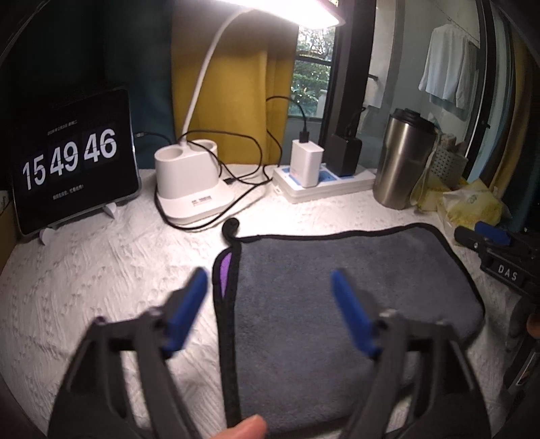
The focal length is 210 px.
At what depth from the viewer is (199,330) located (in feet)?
0.481

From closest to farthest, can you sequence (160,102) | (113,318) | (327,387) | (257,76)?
(327,387), (113,318), (257,76), (160,102)

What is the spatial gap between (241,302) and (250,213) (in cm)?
13.2

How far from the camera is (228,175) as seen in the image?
335mm

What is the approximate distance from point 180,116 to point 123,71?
0.439ft

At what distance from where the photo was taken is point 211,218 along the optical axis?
0.255 meters

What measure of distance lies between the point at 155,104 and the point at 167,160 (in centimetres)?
11.9

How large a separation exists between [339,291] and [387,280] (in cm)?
13.8

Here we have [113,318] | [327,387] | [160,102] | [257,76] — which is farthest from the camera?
[160,102]

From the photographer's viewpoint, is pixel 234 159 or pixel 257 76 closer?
pixel 257 76

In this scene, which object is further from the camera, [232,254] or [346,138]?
[346,138]

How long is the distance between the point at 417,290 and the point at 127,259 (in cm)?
32.4

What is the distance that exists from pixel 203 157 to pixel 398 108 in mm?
306

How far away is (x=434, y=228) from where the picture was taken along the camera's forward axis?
22.9 cm

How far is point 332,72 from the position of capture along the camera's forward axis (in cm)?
39.4

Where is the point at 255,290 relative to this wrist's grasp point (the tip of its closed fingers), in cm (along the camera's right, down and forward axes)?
(-1.1, 2.8, 4.3)

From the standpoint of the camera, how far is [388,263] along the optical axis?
0.209 m

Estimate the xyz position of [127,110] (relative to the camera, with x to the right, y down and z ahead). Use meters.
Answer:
(-0.214, -0.163, 0.227)

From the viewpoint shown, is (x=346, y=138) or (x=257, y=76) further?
(x=346, y=138)

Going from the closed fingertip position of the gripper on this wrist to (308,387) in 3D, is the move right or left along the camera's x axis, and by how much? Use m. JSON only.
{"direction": "right", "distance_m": 0.027}

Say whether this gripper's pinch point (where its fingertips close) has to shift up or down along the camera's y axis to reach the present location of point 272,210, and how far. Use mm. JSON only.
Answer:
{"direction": "up", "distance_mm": 46}

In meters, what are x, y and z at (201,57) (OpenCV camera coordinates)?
(-0.087, -0.212, 0.202)

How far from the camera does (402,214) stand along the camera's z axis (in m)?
0.307

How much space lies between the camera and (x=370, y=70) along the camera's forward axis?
1655 mm

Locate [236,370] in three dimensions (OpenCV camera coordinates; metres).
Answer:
(-0.021, 0.102, 0.110)

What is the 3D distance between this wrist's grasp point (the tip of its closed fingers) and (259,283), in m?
0.056

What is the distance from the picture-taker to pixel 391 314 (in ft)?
0.216
